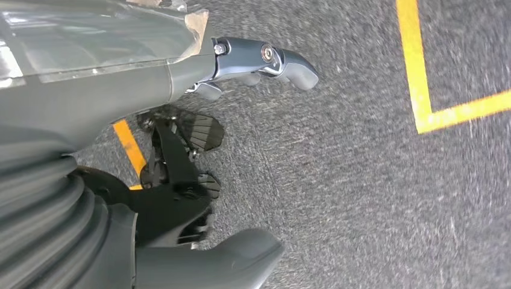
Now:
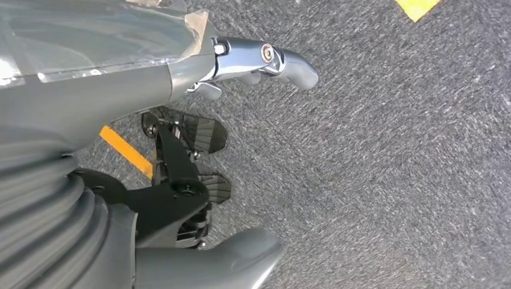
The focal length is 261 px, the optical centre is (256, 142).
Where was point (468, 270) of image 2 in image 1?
out of view
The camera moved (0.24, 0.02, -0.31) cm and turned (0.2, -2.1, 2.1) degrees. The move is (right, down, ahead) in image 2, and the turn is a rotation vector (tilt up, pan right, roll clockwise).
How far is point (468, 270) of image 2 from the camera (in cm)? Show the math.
Match in image 1: out of view, so can't triangulate
Depth by eye ~ 22.1 cm
